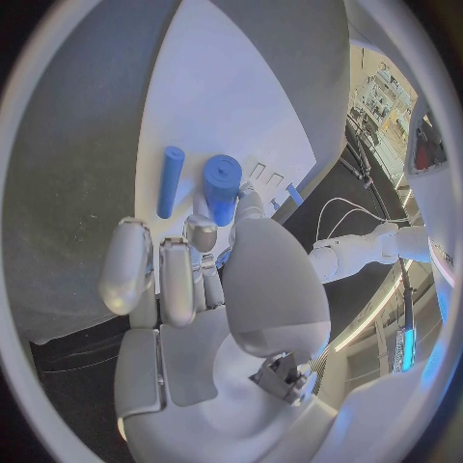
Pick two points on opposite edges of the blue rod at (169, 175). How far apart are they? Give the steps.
Physical span ~ 4.9 cm
Endpoints: (160, 217), (176, 148)
Span in pixels = sqrt((176 - 160)**2 + (217 - 148)**2) = 71 px
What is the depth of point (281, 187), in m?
0.25
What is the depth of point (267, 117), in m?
0.11
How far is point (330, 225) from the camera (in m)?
0.62
